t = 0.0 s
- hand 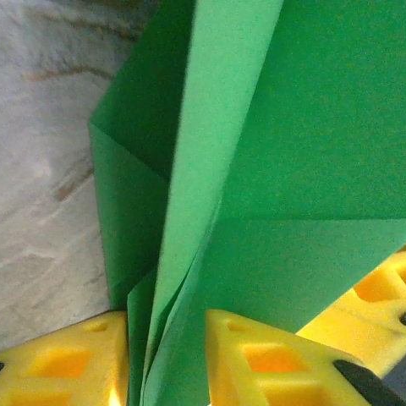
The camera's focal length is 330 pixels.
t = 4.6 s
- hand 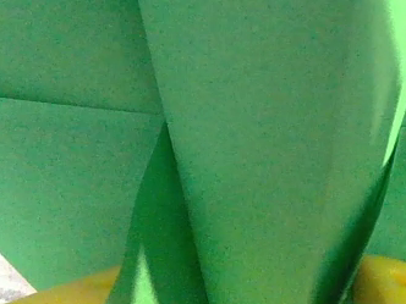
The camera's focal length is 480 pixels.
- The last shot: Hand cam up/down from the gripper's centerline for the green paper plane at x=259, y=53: up
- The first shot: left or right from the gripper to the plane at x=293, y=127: right
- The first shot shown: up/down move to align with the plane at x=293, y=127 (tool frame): 5.7 cm up
